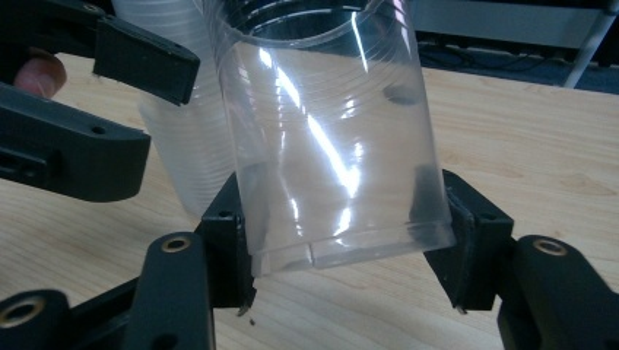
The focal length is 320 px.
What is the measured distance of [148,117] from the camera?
0.640 ft

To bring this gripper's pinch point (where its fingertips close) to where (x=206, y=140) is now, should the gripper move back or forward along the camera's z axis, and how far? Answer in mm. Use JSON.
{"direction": "forward", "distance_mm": 85}

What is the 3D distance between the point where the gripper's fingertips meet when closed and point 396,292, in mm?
121

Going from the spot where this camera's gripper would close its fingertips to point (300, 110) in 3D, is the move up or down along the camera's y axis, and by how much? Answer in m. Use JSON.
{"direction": "up", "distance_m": 0.022}

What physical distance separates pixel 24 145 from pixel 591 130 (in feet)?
1.422

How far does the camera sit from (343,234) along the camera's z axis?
69 millimetres

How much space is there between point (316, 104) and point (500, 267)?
2.26 inches

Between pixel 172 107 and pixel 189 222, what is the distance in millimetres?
100

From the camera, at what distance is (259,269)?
7.4 cm

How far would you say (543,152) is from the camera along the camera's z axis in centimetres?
29.8

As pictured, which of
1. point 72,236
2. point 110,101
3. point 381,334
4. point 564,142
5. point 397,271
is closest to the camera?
point 381,334

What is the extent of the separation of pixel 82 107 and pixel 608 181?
0.551m

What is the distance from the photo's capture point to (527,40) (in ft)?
4.578

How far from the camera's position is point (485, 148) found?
11.99 inches

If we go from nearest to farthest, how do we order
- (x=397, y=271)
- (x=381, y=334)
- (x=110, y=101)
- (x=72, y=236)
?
(x=381, y=334) < (x=397, y=271) < (x=72, y=236) < (x=110, y=101)

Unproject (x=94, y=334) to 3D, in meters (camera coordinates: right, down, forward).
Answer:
(-0.041, 0.031, 0.061)

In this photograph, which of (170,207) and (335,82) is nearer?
(335,82)

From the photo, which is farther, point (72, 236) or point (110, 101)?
point (110, 101)

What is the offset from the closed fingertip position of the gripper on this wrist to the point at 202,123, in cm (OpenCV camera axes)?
(-7.2, -3.7, 7.6)

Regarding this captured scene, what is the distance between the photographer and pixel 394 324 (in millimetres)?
186

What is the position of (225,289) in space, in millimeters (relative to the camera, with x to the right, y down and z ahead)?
(-20, 28, 77)

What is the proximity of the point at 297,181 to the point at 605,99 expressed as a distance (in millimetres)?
457

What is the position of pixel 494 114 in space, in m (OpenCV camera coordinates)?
(0.204, -0.066, 0.348)

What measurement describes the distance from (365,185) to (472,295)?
0.126 ft

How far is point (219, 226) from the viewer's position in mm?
73

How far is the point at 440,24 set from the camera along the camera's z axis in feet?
4.894
